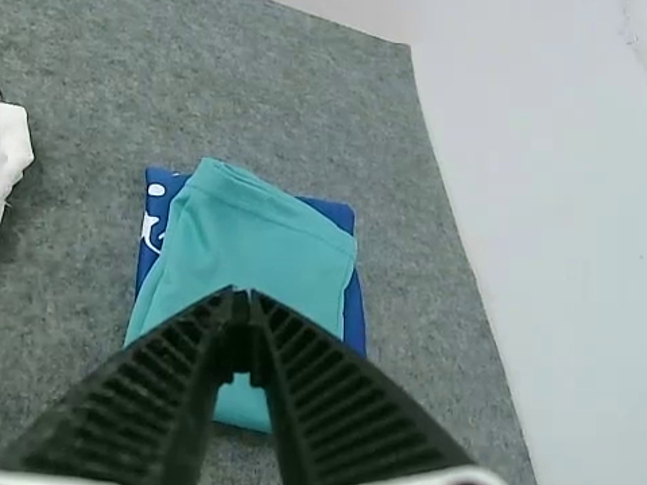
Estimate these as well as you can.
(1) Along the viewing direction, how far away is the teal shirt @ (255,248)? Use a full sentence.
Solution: The distance from the camera to the teal shirt @ (255,248) comes out to 41.9 centimetres.
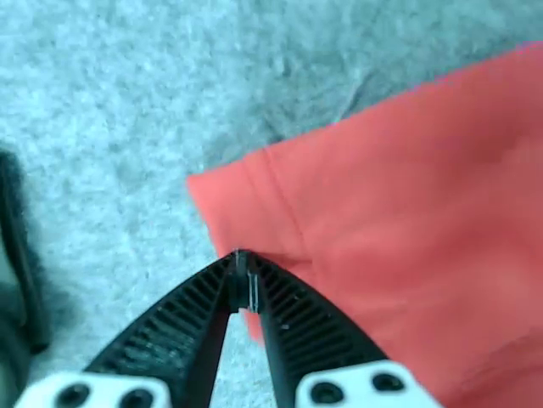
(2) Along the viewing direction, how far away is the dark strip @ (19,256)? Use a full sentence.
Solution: The distance from the camera to the dark strip @ (19,256) comes out to 14.3 centimetres.
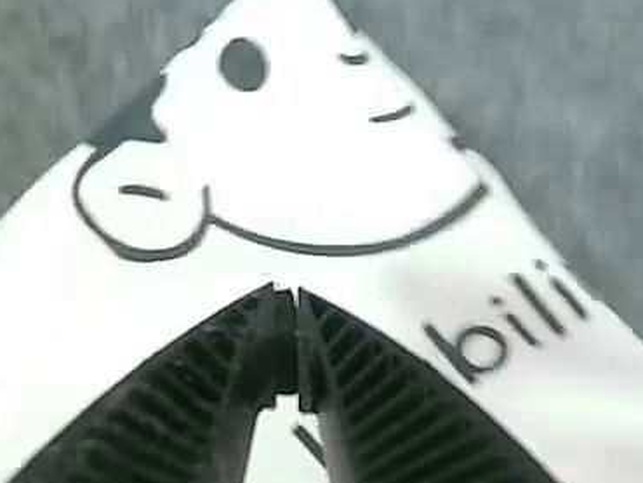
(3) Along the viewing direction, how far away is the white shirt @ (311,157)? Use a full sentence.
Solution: The distance from the camera to the white shirt @ (311,157) comes out to 17.9 centimetres.
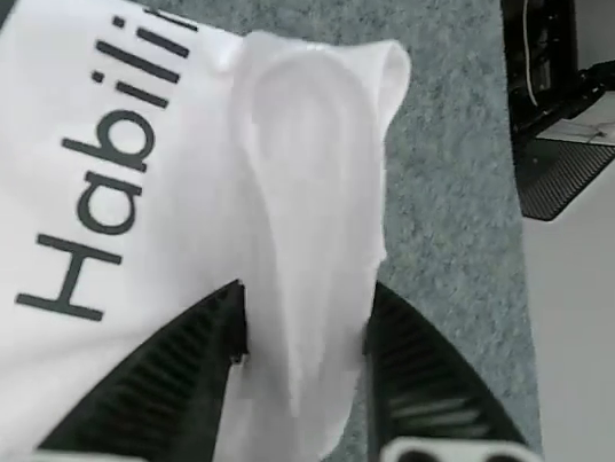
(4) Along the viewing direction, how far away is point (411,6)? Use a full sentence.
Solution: The distance from the camera to point (411,6) comes out to 20.4 centimetres.
